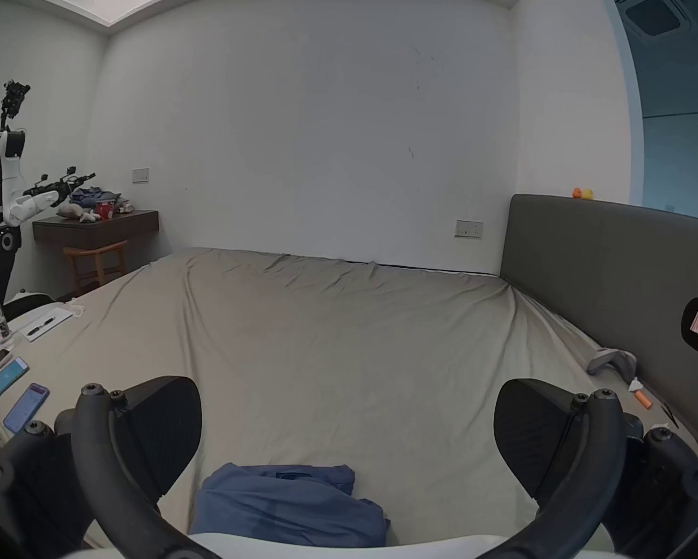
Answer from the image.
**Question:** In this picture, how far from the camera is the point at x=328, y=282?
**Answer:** Around 45.7 in.

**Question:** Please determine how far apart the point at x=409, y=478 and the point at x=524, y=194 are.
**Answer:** About 56.5 in apart.

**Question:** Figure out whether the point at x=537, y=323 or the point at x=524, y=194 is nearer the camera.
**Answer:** Pretty sure it's the point at x=537, y=323.

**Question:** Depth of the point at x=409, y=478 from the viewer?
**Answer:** It's about 13.6 in away.

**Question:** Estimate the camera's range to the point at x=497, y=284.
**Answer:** Estimated at 50.5 in.

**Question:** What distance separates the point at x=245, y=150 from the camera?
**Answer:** 51.4 in from the camera.

